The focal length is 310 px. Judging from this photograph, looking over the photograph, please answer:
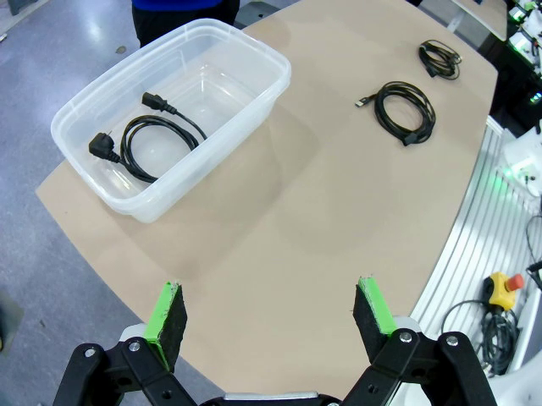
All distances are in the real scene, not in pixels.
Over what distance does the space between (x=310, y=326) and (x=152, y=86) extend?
1.512ft

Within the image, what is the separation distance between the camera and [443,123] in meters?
0.607

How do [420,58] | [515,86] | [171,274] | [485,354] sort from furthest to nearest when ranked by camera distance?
[515,86] > [420,58] > [485,354] > [171,274]

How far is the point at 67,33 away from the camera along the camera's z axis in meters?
1.736

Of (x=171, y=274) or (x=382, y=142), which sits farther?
(x=382, y=142)

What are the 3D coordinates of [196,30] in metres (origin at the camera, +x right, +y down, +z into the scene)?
(-0.126, -0.302, 0.449)

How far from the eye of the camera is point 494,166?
31.05 inches

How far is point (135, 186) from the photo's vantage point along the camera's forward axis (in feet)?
1.424

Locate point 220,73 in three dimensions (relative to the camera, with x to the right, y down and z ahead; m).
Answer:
(-0.092, -0.252, 0.525)

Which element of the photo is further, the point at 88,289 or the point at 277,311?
the point at 88,289

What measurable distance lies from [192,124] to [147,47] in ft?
0.491

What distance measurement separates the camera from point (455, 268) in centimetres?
63.8

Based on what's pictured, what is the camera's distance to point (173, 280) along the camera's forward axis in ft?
1.322

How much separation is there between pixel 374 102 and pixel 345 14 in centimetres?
34.1

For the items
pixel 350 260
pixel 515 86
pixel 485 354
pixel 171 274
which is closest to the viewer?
pixel 171 274

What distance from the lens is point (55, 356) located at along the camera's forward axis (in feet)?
3.317

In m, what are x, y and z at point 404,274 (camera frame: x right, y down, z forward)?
(0.217, 0.106, 0.457)

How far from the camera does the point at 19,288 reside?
3.565 feet

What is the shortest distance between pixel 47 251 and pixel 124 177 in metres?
1.148

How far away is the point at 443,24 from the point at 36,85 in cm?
367.4

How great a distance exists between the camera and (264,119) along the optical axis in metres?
0.522

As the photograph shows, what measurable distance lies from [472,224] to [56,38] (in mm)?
2798

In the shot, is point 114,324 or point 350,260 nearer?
point 350,260
